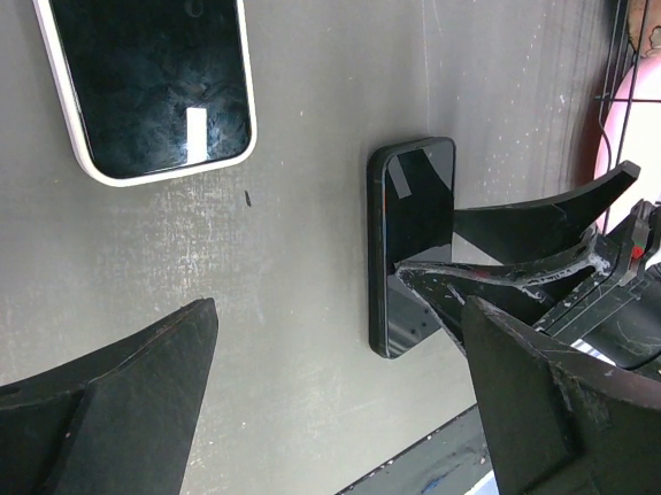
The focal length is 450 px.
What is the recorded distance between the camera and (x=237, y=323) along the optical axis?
242mm

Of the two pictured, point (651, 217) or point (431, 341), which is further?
point (431, 341)

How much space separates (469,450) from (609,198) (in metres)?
0.331

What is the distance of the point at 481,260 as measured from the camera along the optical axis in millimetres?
395

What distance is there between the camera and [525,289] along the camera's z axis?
8.76 inches

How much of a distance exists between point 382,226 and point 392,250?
2.0 centimetres

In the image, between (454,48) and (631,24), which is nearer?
(454,48)

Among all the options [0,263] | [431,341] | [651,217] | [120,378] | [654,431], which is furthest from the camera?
[431,341]

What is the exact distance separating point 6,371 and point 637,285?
10.68 inches

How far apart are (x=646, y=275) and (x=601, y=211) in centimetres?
7.2

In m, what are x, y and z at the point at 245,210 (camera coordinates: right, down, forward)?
(-0.043, -0.018, 0.228)

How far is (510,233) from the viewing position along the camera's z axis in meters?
0.311

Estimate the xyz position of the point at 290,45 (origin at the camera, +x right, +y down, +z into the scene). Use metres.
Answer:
(-0.020, -0.099, 0.220)

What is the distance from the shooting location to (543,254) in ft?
1.000

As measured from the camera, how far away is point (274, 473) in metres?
0.292

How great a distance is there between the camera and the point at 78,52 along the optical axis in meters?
0.155

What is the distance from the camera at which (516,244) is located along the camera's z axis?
0.312 metres

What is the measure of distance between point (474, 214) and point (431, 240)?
0.038 m

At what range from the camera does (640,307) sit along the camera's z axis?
0.728ft

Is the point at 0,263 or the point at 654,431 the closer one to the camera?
the point at 654,431

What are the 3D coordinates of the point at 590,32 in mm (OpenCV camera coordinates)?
(250, -207, 427)

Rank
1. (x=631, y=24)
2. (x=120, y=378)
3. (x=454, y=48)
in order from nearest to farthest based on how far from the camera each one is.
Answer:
(x=120, y=378), (x=454, y=48), (x=631, y=24)

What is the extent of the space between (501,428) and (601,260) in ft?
0.383
